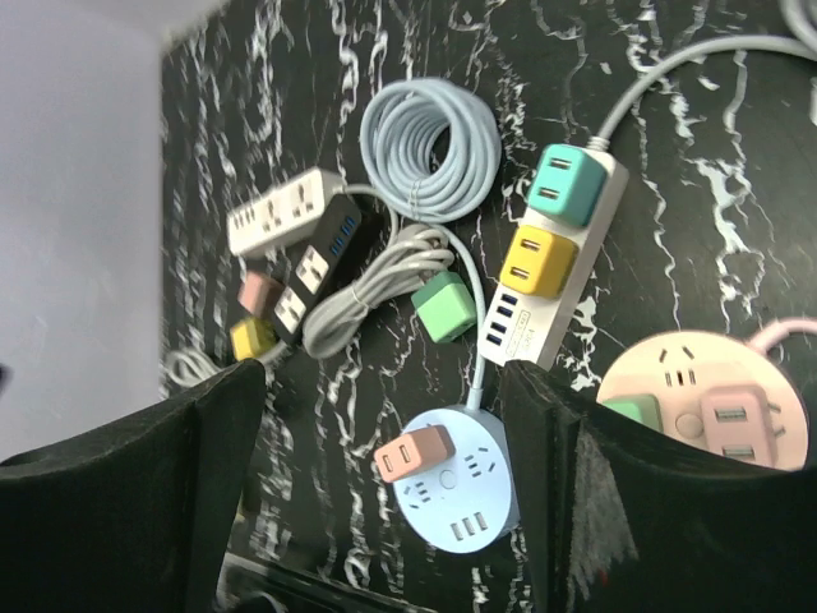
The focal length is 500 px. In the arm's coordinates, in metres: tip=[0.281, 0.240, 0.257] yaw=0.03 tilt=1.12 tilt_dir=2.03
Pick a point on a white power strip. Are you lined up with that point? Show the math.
White power strip: at (530, 335)
Where the gripper would land, going straight down: (621, 357)
Error right in the image ≈ -0.051 m
Error up in the image ≈ 0.016 m
Image right, in the arm's axes = (cos(yaw), sin(yaw)) = (cos(0.03), sin(0.03)) = (1.000, 0.030)
Image up, in the arm's axes = (-sin(yaw), cos(yaw)) = (-0.030, 1.000)
Move = error right × image right + error up × image up = -0.051 × (1.000, 0.030) + 0.016 × (-0.030, 1.000) = (-0.051, 0.014) m
New position = tip + move = (0.281, 0.240) + (-0.051, 0.014) = (0.230, 0.254) m
Distance to move = √((-0.051)² + 0.014²) = 0.053 m
Lined up (within 0.02 m)? 0.053 ≥ 0.02, so no
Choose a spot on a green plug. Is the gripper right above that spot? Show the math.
Green plug: at (446, 307)
Where the gripper would land, going straight down: (621, 357)
Error right in the image ≈ -0.123 m
Error up in the image ≈ 0.039 m
Image right, in the arm's axes = (cos(yaw), sin(yaw)) = (cos(0.03), sin(0.03)) = (1.000, 0.030)
Image up, in the arm's axes = (-sin(yaw), cos(yaw)) = (-0.030, 1.000)
Move = error right × image right + error up × image up = -0.123 × (1.000, 0.030) + 0.039 × (-0.030, 1.000) = (-0.124, 0.035) m
New position = tip + move = (0.281, 0.240) + (-0.124, 0.035) = (0.157, 0.275) m
Distance to move = √((-0.124)² + 0.035²) = 0.129 m
Lined up (within 0.02 m)? 0.129 ≥ 0.02, so no
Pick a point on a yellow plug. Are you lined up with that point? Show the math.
Yellow plug: at (539, 262)
Where the gripper would land, going straight down: (621, 357)
Error right in the image ≈ -0.023 m
Error up in the image ≈ 0.057 m
Image right, in the arm's axes = (cos(yaw), sin(yaw)) = (cos(0.03), sin(0.03)) = (1.000, 0.030)
Image up, in the arm's axes = (-sin(yaw), cos(yaw)) = (-0.030, 1.000)
Move = error right × image right + error up × image up = -0.023 × (1.000, 0.030) + 0.057 × (-0.030, 1.000) = (-0.025, 0.056) m
New position = tip + move = (0.281, 0.240) + (-0.025, 0.056) = (0.256, 0.296) m
Distance to move = √((-0.025)² + 0.056²) = 0.061 m
Lined up (within 0.02 m)? 0.061 ≥ 0.02, so no
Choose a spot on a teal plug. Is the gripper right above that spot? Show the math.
Teal plug: at (567, 178)
Where the gripper would land, going straight down: (621, 357)
Error right in the image ≈ -0.004 m
Error up in the image ≈ 0.103 m
Image right, in the arm's axes = (cos(yaw), sin(yaw)) = (cos(0.03), sin(0.03)) = (1.000, 0.030)
Image up, in the arm's axes = (-sin(yaw), cos(yaw)) = (-0.030, 1.000)
Move = error right × image right + error up × image up = -0.004 × (1.000, 0.030) + 0.103 × (-0.030, 1.000) = (-0.007, 0.103) m
New position = tip + move = (0.281, 0.240) + (-0.007, 0.103) = (0.274, 0.343) m
Distance to move = √((-0.007)² + 0.103²) = 0.103 m
Lined up (within 0.02 m)? 0.103 ≥ 0.02, so no
